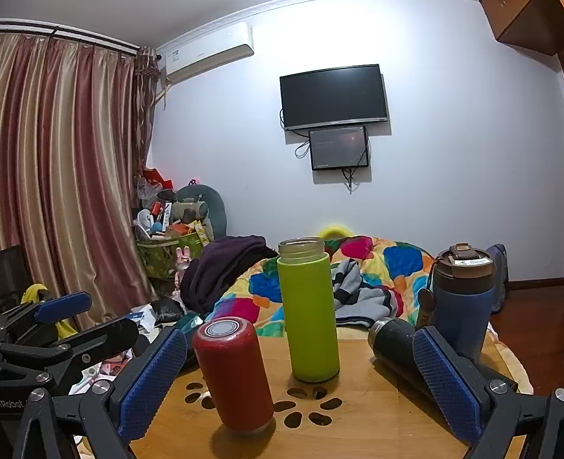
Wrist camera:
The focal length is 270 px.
How far off is point 222,191 from whoever took this picture?
A. 221 centimetres B. 138 centimetres C. 355 centimetres
A

Looking at this photo, would you say point 174,454 is nearer to the camera than point 88,246?
A. No B. Yes
B

the depth at point 220,35?
A. 109 centimetres B. 183 centimetres
B

Need to know the nearer one: point 401,157 or point 73,315.
A. point 401,157 B. point 73,315
B

How far is point 387,275 from where the picture was taken?
A. 287 centimetres B. 163 centimetres C. 53 centimetres D. 93 centimetres
D

In the actual world, point 174,454 is how far from point 220,35?
A. 1023 centimetres B. 256 centimetres C. 645 centimetres D. 406 centimetres
B

